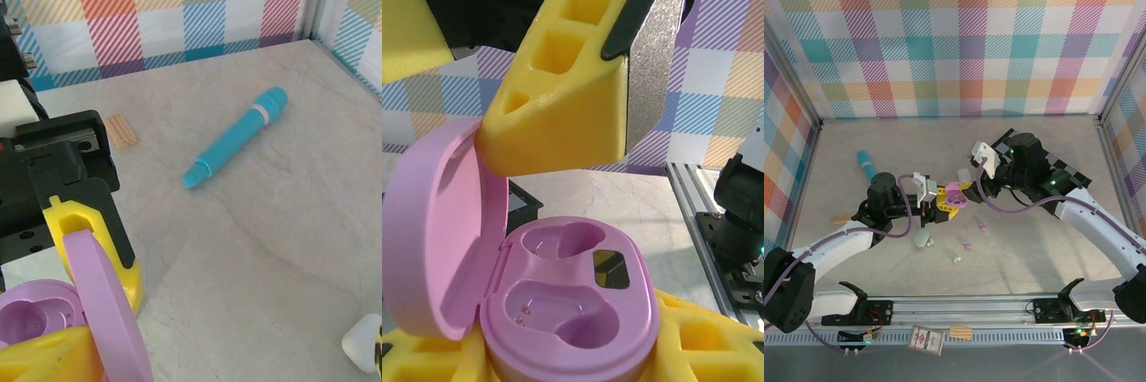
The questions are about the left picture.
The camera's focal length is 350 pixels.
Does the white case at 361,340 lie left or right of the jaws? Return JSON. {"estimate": "right"}
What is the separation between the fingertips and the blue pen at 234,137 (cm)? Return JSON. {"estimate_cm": 43}
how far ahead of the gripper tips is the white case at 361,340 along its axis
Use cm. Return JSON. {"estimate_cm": 19}
